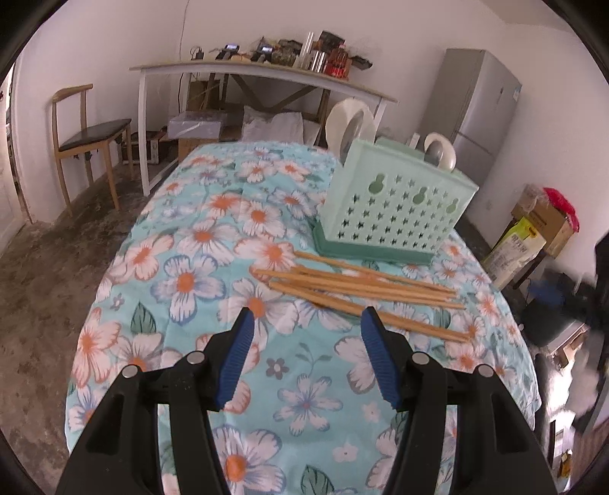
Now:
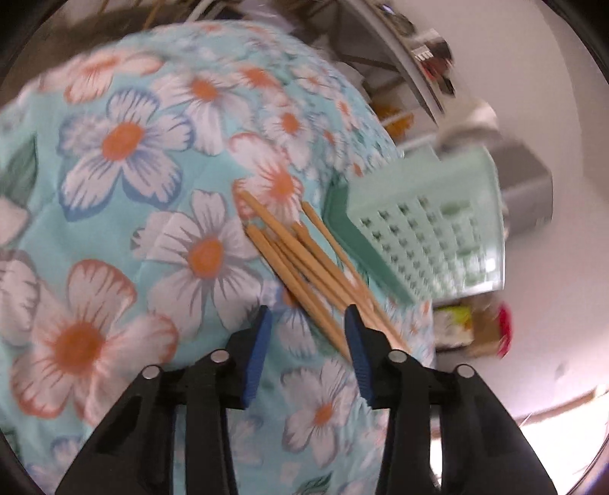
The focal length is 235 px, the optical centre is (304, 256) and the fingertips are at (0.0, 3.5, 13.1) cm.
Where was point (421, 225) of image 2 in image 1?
[371, 209]
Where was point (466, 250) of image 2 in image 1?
[417, 195]
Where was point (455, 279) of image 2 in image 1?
[436, 215]
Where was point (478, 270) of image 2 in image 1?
[442, 197]
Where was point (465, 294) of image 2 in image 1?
[458, 218]
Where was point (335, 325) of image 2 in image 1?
[357, 306]
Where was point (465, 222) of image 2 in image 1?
[393, 184]
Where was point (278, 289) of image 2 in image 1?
[305, 303]
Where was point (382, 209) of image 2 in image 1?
[342, 221]
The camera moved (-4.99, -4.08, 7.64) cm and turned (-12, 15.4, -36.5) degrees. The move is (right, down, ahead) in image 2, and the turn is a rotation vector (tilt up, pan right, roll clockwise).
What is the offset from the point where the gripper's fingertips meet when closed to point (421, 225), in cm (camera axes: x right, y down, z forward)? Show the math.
In image 1: (371, 209)
Lens distortion: too large to triangulate
Estimated depth ~ 16.7 cm
Right of the camera ~ 9.2 cm
Down from the camera ~ -2.5 cm
From the fingertips = (right, down, depth) - fingertips = (9.2, -2.5, 16.7) - (0.0, 3.5, 13.1) = (9.2, -6.0, 3.6) cm
Would closing now pinch that exact spot? no
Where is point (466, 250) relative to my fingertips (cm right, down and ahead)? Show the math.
In image 1: (417, 195)
Lens distortion: too large to triangulate
Estimated depth ~ 17.4 cm
Right of the camera ~ 14.5 cm
Down from the camera ~ -0.5 cm
From the fingertips = (right, down, depth) - fingertips = (14.5, -0.5, 17.4) - (0.0, 3.5, 13.1) = (14.5, -4.0, 4.3) cm
Would closing now pinch that exact spot? no
